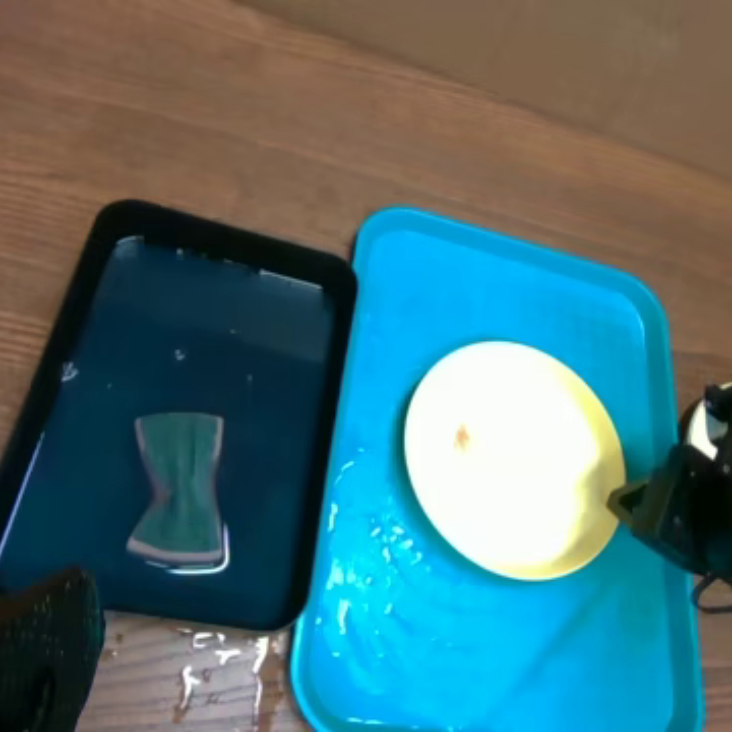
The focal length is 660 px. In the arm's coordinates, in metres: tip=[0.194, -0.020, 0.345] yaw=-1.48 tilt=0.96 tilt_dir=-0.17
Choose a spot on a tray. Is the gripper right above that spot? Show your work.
Tray: pixel (462, 651)
Where the gripper would land: (210, 667)
Gap right in the image ≈ 0.163 m
Gap up in the image ≈ 0.013 m
Image right, in the arm's axes = (cos(yaw), sin(yaw)) = (cos(-1.48), sin(-1.48)) = (0.091, -0.996)
Image up, in the arm's axes = (-sin(yaw), cos(yaw)) = (0.996, 0.091)
Move = gap right · image right + gap up · image up = 0.163 · (0.091, -0.996) + 0.013 · (0.996, 0.091) = (0.028, -0.161) m
Target = tip + move = (0.194, -0.020) + (0.028, -0.161) = (0.222, -0.181) m
Distance to move = √(0.028² + (-0.161)²) = 0.163 m
Lined up (within 0.02 m)? 0.163 ≥ 0.02, so no
